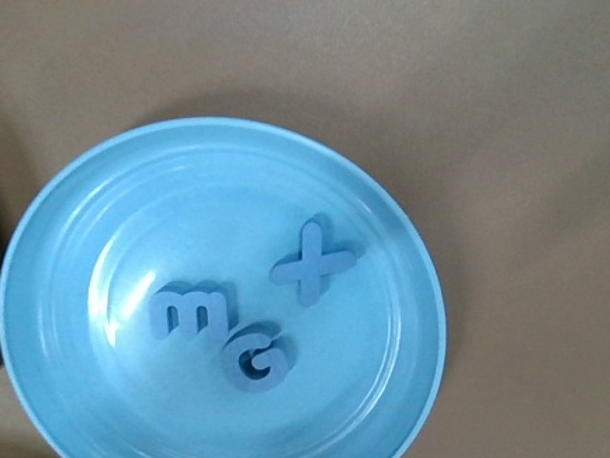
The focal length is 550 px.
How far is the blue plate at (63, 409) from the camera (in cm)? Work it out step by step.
Physical span ≈ 19.4 cm
Edges: (25, 215), (419, 427)
Span in pixels = √((419 − 25)² + (427 − 215)²) = 447 px
Depth = focal length × physical span / span in pixels = 550 × 19.4 / 447 = 23.9 cm
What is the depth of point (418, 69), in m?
0.226
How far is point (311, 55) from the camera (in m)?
0.225
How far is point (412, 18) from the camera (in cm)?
22.0
